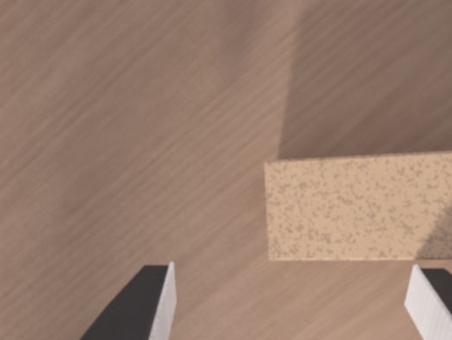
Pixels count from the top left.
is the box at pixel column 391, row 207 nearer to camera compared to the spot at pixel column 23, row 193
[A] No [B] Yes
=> B
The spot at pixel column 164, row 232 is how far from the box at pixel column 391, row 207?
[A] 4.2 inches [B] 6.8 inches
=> A
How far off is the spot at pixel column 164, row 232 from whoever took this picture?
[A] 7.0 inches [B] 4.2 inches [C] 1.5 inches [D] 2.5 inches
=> A
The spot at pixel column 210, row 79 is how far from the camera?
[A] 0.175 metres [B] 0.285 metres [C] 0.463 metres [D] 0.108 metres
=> A
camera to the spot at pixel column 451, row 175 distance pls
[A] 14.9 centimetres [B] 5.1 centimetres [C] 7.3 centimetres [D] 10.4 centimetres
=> D
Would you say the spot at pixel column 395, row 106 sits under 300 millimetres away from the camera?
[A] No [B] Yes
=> B
